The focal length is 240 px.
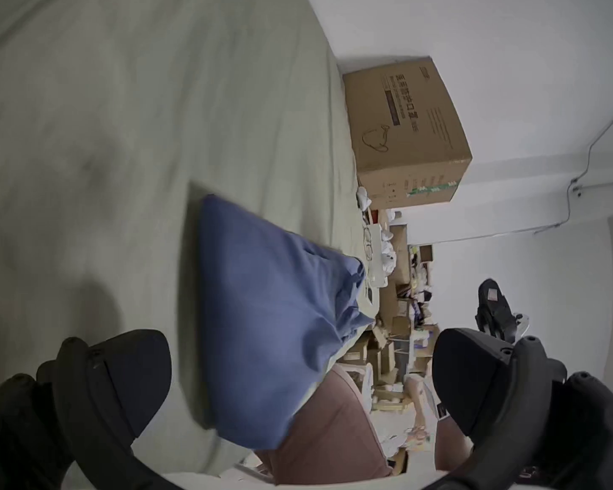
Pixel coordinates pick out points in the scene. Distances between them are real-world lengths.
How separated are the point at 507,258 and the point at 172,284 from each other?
151.66 inches

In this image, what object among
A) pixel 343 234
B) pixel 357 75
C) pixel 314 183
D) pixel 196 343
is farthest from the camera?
pixel 357 75

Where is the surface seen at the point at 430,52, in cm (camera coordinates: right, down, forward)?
(63.0, -93.6, 82.4)

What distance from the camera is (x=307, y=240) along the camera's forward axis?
11.79 inches

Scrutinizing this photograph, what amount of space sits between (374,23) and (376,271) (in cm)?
109.5

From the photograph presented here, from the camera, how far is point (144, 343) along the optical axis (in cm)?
6.5

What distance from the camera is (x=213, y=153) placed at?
16.0cm

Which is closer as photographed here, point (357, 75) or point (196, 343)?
point (196, 343)

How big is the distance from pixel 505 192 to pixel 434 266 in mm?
1387

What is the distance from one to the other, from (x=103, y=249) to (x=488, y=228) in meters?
3.570

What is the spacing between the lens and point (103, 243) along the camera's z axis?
8.4cm

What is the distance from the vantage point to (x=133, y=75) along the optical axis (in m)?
0.090

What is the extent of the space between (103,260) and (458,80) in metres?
1.612

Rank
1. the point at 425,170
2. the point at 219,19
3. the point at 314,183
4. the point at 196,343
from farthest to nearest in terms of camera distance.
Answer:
the point at 425,170, the point at 314,183, the point at 219,19, the point at 196,343

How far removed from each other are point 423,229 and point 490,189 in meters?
0.999

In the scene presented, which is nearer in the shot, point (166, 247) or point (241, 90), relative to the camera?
point (166, 247)

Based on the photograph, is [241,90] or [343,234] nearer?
[241,90]

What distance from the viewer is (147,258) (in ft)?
0.353

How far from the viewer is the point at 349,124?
3.186 feet

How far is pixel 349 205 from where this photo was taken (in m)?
0.665

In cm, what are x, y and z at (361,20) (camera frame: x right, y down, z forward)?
(24.1, -94.1, 69.9)

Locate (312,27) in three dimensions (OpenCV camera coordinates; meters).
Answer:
(0.022, -0.676, 0.543)

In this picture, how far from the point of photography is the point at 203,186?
15.1 cm
